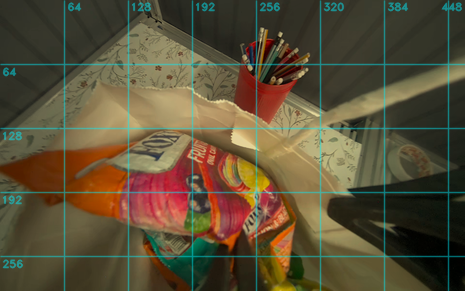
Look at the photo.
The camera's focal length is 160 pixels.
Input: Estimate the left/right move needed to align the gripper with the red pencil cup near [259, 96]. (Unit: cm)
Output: Right: 5.1 centimetres.
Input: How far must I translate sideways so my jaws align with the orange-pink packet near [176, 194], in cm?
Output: Left: 2.9 centimetres.
